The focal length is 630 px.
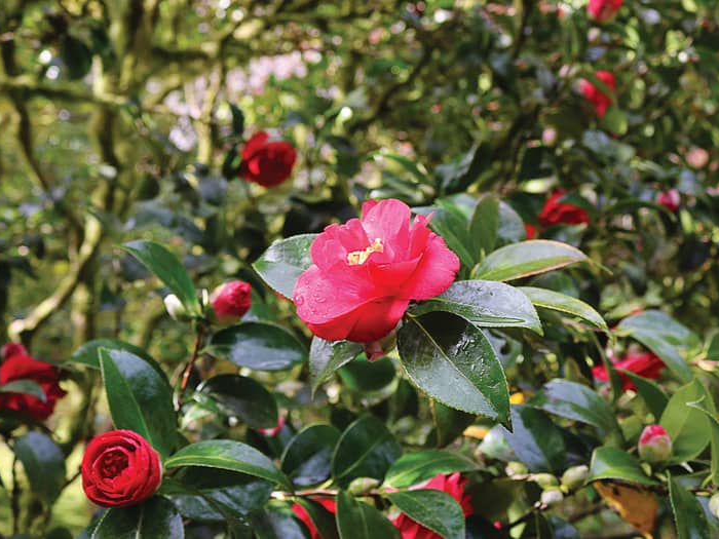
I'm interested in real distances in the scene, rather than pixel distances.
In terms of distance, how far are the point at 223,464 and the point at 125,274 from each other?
0.69 m

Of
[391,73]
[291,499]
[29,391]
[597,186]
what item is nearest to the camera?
[291,499]

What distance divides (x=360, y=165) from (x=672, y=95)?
74cm

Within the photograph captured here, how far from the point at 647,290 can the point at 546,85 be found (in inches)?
15.4

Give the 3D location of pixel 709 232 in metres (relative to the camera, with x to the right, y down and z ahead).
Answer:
(0.63, -0.07, 1.12)

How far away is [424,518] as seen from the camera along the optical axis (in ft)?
1.59

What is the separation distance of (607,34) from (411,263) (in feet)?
3.21

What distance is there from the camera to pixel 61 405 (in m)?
2.84

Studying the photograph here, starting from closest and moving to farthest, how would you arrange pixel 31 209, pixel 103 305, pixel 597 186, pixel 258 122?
1. pixel 597 186
2. pixel 103 305
3. pixel 31 209
4. pixel 258 122

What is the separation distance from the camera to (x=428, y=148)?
3.94 ft

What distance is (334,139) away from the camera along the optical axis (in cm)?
105

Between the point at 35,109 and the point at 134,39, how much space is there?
0.89 meters

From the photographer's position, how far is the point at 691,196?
3.60 feet

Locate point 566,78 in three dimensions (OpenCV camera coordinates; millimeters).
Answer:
(328, -303, 991)

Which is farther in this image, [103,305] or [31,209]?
[31,209]

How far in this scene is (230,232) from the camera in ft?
3.47

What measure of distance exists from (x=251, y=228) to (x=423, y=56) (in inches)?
25.3

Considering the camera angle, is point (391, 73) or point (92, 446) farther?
point (391, 73)

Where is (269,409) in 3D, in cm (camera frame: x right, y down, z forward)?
(-9, 14, 63)

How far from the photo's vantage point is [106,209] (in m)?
1.51

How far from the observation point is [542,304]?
441mm

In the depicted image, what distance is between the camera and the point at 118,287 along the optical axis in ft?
4.08

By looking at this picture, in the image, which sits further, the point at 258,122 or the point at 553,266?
the point at 258,122
